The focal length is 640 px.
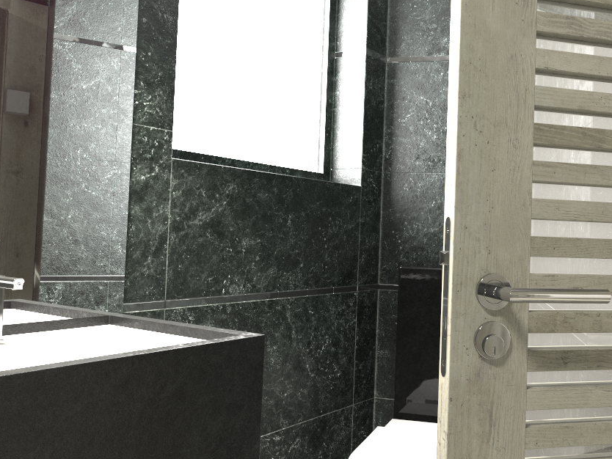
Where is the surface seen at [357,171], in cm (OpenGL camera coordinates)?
(24, 28, -303)

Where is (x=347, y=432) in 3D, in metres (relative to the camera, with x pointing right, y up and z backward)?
(0.19, -0.93, -2.97)

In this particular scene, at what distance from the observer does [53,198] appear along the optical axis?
1.86 metres

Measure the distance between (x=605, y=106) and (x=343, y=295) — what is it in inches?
77.1

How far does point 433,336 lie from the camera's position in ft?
9.14

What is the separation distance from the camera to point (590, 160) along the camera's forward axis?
3.58 feet

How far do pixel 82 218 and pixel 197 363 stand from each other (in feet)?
2.16

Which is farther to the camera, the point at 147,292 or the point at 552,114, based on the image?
the point at 147,292

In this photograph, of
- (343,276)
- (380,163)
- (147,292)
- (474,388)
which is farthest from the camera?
(380,163)

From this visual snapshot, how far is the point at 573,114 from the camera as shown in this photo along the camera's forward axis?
1087mm

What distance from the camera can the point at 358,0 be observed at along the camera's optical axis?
3.05m

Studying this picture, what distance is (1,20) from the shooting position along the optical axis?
1.75 meters

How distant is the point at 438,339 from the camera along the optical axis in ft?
9.11

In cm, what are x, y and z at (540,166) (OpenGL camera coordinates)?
(40, 11, -106)

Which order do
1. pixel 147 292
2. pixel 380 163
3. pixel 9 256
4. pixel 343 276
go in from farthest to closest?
1. pixel 380 163
2. pixel 343 276
3. pixel 147 292
4. pixel 9 256

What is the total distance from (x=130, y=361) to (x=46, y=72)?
89 cm

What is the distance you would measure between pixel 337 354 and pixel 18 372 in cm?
183

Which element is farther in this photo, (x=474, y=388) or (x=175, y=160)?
(x=175, y=160)

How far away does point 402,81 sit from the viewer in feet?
10.2

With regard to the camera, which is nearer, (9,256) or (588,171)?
(588,171)

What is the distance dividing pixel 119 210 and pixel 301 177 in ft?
2.86

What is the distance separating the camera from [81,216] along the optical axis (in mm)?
1927

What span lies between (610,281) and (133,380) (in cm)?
95
